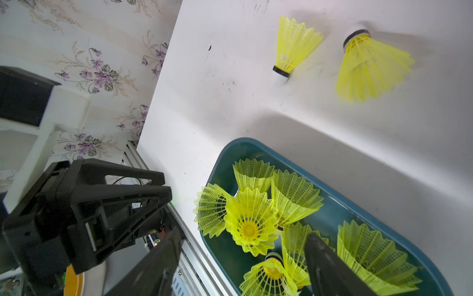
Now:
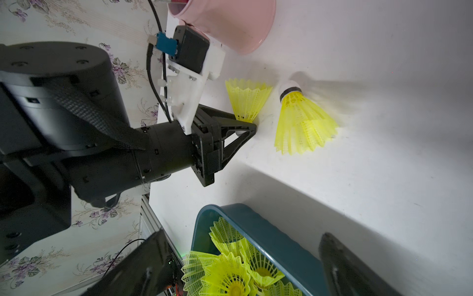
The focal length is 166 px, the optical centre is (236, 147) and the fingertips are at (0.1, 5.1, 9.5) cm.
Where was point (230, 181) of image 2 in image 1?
[253, 128]
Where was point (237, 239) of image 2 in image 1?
[267, 176]
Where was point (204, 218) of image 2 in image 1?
[232, 151]
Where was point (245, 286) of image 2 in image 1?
[262, 224]
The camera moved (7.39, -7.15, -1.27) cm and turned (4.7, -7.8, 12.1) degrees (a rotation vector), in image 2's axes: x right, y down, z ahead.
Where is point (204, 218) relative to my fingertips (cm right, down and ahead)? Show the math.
In image 1: (232, 151)
Lens distortion: small, but non-square pixels can throw off triangulation
Depth by eye ≈ 25.5 cm
Right of the camera ≈ -5.0 cm
Down from the camera ≈ 10.2 cm
Offset = (right, down, depth) − fingertips = (-5.0, 10.2, 25.5) − (0.1, 5.1, 9.5) = (-5.1, 5.1, 16.0) cm
Is that point where the fingertips would close? no
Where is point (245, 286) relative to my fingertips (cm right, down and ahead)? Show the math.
In image 1: (262, 224)
Lens distortion: small
Without the rotation = (262, 224) rotated by (-4.7, 7.8, -12.1) degrees = (306, 234)
Shift in x = 306 − 245 = 61 px
Pixels from centre = 306 − 236 = 70 px
Depth = (focal length × move right − pixels from centre × move ahead) ÷ shift = (166 × 7.39 − 70 × (-1.27)) ÷ 61 = (1226.74 − (-88.9)) ÷ 61 = 1315.64 ÷ 61 = 21.6 cm
Right of the camera ≈ 1.2 cm
Down from the camera ≈ 16.9 cm
Offset = (right, down, depth) − fingertips = (1.2, 16.9, 21.6) − (0.1, 5.1, 9.5) = (1.1, 11.8, 12.1) cm
Is that point where the fingertips would close? no
